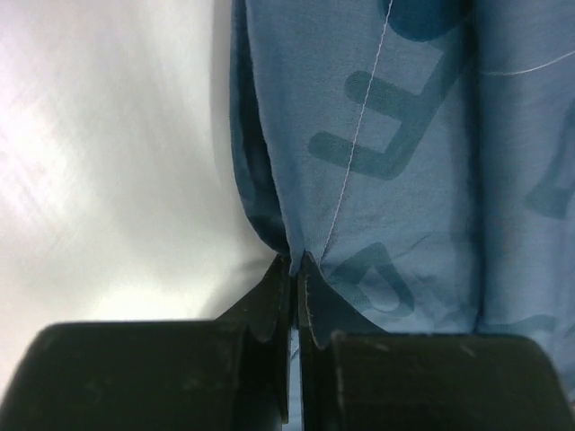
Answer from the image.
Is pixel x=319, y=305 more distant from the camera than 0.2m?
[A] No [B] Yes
[A]
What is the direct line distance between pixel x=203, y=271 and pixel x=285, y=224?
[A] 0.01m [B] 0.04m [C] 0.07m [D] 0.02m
[B]
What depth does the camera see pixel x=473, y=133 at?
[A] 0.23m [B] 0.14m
[B]
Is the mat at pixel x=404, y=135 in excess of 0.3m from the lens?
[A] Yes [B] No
[B]
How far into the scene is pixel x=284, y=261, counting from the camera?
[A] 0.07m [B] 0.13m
[B]
